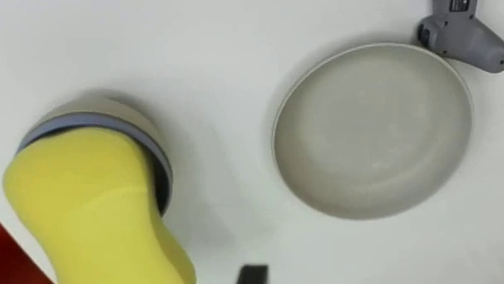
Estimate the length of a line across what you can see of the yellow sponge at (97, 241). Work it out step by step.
Actual span: about 11.0 cm
Edges: (51, 263), (159, 212)
Span in pixels = sqrt((159 - 51)^2 + (263 - 212)^2) = 119 px
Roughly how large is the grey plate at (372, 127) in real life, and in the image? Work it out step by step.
Actual span: about 22.6 cm
Edges: (283, 176), (465, 85)
Span in pixels = sqrt((465 - 283)^2 + (176 - 85)^2) = 203 px
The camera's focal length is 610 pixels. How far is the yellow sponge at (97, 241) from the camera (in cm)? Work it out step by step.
Distance from the camera = focal length * actual span / span in pixels = 610 * 11.0 / 119 = 56.4 cm
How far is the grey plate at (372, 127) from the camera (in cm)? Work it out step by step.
Distance from the camera = focal length * actual span / span in pixels = 610 * 22.6 / 203 = 67.9 cm
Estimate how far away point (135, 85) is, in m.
0.643
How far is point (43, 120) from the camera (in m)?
0.605
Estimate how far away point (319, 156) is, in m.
0.721
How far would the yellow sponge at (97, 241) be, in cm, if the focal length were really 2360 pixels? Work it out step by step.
Distance from the camera = focal length * actual span / span in pixels = 2360 * 11.0 / 119 = 218.2 cm
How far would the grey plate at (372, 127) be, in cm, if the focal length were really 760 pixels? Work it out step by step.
Distance from the camera = focal length * actual span / span in pixels = 760 * 22.6 / 203 = 84.6 cm
